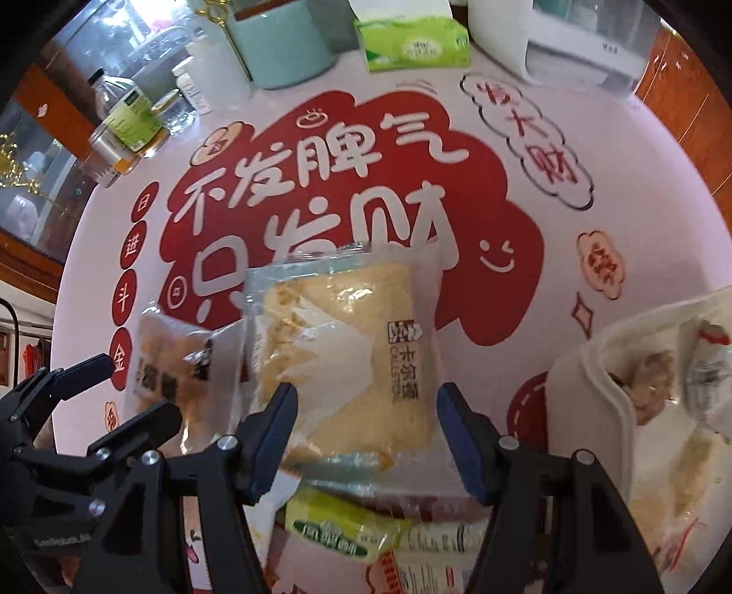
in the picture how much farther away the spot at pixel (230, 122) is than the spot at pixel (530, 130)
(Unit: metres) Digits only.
0.068
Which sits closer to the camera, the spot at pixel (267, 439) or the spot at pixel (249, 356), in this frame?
spot at pixel (267, 439)
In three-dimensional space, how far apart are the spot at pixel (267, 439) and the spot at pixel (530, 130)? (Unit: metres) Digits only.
0.310
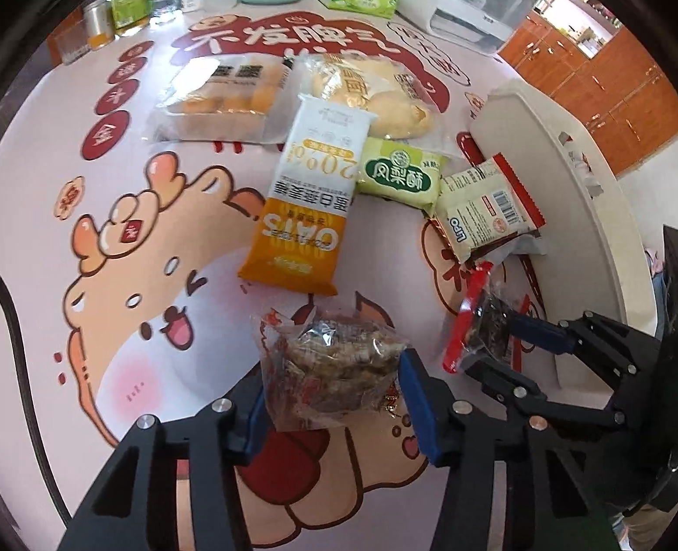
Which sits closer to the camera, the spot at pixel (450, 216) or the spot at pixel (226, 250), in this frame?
spot at pixel (226, 250)
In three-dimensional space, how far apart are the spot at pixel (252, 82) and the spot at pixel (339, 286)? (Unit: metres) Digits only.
0.145
